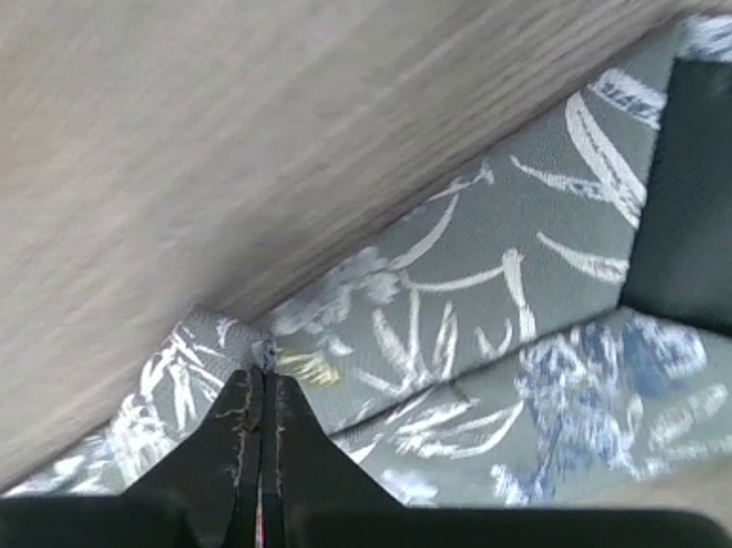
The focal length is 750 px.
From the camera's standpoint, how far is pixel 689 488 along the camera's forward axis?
0.17 meters

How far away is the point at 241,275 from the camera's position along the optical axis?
177mm

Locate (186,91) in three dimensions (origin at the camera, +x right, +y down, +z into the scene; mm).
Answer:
(-39, -39, 159)

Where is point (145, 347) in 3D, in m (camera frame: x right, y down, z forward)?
(-0.061, 0.020, 0.199)

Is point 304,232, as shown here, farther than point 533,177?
Yes

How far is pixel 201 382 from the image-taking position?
18.7 cm

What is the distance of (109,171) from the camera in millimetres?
175

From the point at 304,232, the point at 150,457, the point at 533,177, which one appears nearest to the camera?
the point at 533,177

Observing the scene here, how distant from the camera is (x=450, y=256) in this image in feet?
0.50

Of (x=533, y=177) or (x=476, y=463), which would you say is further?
(x=476, y=463)

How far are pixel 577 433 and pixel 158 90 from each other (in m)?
0.12

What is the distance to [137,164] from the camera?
6.74 inches

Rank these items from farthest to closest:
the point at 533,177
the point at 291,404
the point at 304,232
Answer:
the point at 304,232, the point at 533,177, the point at 291,404

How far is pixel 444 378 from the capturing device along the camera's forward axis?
0.17m

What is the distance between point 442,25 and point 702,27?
0.04m

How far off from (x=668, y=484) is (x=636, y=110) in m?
0.08

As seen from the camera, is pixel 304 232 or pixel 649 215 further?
pixel 304 232

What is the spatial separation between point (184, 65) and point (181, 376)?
80 mm

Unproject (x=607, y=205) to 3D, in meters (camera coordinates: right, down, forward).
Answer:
(0.042, -0.012, 0.138)

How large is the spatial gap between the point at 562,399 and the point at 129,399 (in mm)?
120

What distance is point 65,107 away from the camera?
0.17 m

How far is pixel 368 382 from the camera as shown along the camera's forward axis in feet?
0.57

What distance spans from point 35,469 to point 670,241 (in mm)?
212
